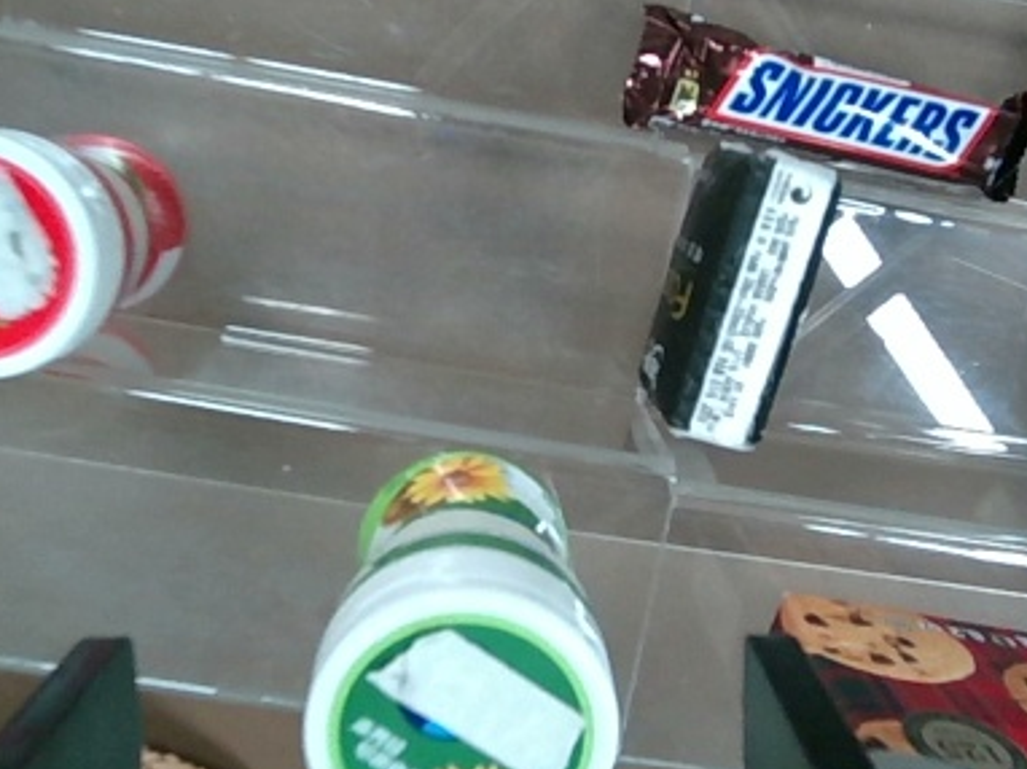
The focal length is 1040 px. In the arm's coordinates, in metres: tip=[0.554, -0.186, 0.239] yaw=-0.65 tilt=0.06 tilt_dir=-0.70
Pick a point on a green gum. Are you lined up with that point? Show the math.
Green gum: at (458, 700)
Spot straight below the gripper: (446, 577)
Gap right in the picture ≈ 0.001 m
Gap up in the picture ≈ -0.018 m
Picture right, in the arm's axes = (cos(yaw), sin(yaw)) = (cos(-0.65), sin(-0.65)) = (0.796, -0.605)
Picture up, in the arm's axes = (-sin(yaw), cos(yaw)) = (0.605, 0.796)
Move = gap right × picture right + gap up × picture up = 0.001 × (0.796, -0.605) + (-0.018) × (0.605, 0.796) = (-0.010, -0.015) m
Goal = tip + move = (0.554, -0.186) + (-0.010, -0.015) = (0.544, -0.201) m
Distance to move = √((-0.010)² + (-0.015)²) = 0.018 m
Lined up (within 0.02 m)? 0.018 < 0.02, so yes
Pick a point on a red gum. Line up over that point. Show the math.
Red gum: at (1, 254)
Spot straight below the gripper: (446, 577)
Gap right in the picture ≈ -0.094 m
Gap up in the picture ≈ 0.056 m
Picture right, in the arm's axes = (cos(yaw), sin(yaw)) = (cos(-0.65), sin(-0.65)) = (0.796, -0.605)
Picture up, in the arm's axes = (-sin(yaw), cos(yaw)) = (0.605, 0.796)
Move = gap right × picture right + gap up × picture up = -0.094 × (0.796, -0.605) + 0.056 × (0.605, 0.796) = (-0.041, 0.101) m
Goal = tip + move = (0.554, -0.186) + (-0.041, 0.101) = (0.513, -0.085) m
Distance to move = √((-0.041)² + 0.101²) = 0.109 m
Lined up already (within 0.02 m)? 0.109 ≥ 0.02, so no
